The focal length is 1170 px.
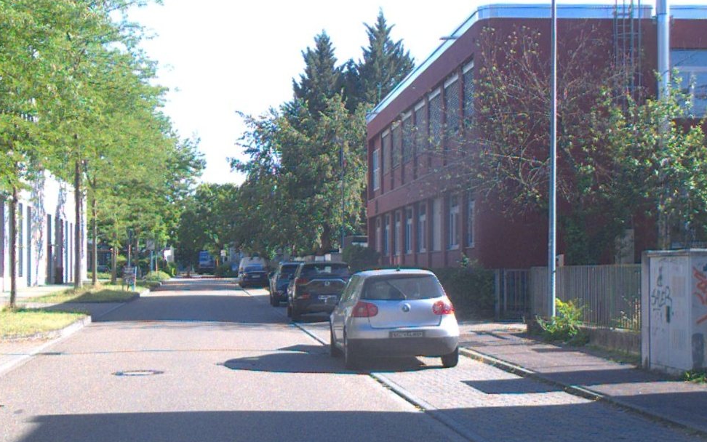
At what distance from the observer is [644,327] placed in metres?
16.8

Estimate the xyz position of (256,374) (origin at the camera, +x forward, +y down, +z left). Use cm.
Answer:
(1684, 211, 140)

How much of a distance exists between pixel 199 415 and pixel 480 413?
3.00 m

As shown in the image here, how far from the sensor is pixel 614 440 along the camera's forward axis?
1059 centimetres

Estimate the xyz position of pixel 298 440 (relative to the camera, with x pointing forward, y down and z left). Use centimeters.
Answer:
(1044, 187, 49)

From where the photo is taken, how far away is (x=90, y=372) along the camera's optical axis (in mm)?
16753

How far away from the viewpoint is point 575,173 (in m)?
32.4

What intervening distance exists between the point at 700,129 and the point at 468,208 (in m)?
9.27

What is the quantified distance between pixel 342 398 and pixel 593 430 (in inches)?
137

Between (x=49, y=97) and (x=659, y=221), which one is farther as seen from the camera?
(x=659, y=221)

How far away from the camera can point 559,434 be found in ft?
35.9

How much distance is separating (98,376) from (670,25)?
24.5m

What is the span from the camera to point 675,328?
15.8 m

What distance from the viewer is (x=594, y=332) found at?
2113cm

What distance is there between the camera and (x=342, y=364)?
1896 centimetres

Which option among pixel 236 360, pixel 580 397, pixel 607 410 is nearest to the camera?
pixel 607 410

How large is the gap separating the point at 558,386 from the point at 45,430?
6.87m

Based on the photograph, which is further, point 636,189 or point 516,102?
point 516,102

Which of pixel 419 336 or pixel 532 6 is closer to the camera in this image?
pixel 419 336

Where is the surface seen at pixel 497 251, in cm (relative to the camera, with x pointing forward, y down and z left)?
(3557, 87, -429)

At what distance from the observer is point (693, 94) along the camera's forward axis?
120ft

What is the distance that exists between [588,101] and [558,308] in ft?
45.8

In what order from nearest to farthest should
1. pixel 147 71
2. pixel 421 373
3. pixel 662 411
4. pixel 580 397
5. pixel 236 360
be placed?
pixel 662 411, pixel 580 397, pixel 421 373, pixel 236 360, pixel 147 71
